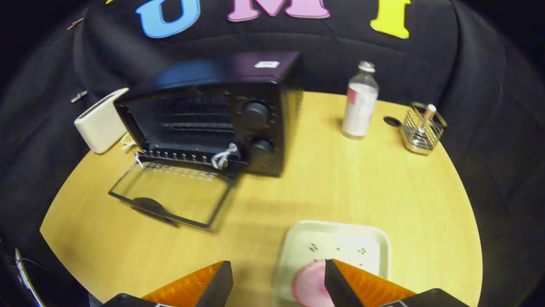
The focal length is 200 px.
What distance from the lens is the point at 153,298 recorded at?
6.4 cm

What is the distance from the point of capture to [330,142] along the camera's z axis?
16.71 inches

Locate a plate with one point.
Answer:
(367, 240)

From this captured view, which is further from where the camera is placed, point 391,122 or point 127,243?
point 391,122

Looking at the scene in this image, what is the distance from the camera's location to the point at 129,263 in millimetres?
231

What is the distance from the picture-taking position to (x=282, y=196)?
32.2 cm

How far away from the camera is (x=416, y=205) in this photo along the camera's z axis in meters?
0.272

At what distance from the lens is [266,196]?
1.071 feet

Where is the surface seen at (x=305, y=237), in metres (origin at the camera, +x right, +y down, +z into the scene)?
(0.048, 0.137, 0.259)

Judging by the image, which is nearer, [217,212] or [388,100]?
[217,212]

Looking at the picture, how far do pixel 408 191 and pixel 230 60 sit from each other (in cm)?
43.0

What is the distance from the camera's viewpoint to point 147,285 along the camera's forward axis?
20.1 cm

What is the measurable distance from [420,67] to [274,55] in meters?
0.669

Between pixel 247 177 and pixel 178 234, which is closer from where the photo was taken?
pixel 178 234

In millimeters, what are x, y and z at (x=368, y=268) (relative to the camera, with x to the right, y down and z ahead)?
(134, 175, 206)

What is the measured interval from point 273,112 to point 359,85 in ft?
0.688

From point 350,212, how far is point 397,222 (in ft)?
0.279

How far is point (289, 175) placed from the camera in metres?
0.359
